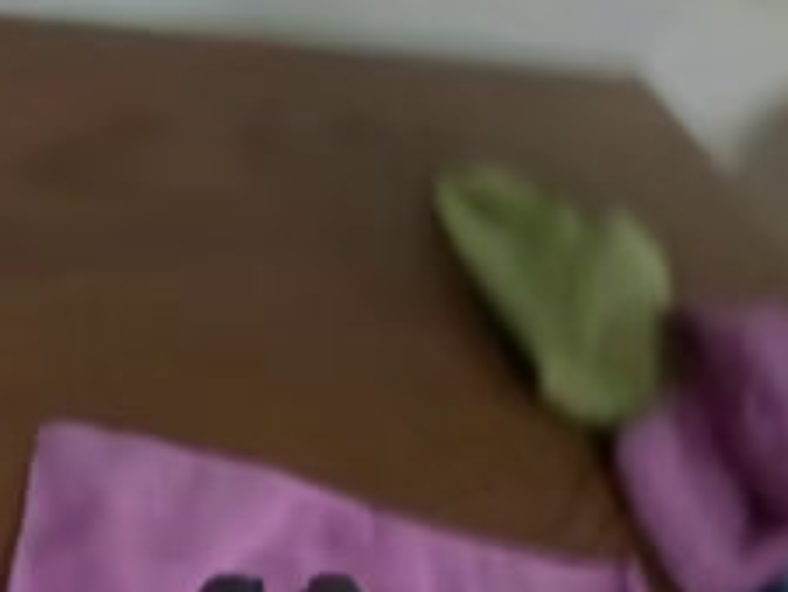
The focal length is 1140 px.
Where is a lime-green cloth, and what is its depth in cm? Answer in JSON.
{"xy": [569, 271], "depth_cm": 62.6}
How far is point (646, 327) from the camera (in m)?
0.630
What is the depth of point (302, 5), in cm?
70.5
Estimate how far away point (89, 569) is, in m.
0.369
